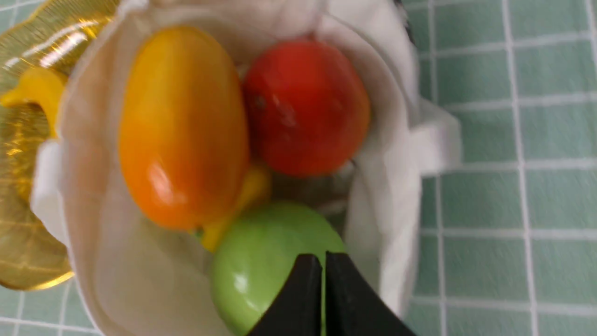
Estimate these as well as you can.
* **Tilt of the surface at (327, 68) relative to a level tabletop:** 35 deg
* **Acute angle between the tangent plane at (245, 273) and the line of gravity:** 84 deg
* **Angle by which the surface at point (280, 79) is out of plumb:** 86 deg
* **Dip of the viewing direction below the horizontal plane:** 65 deg
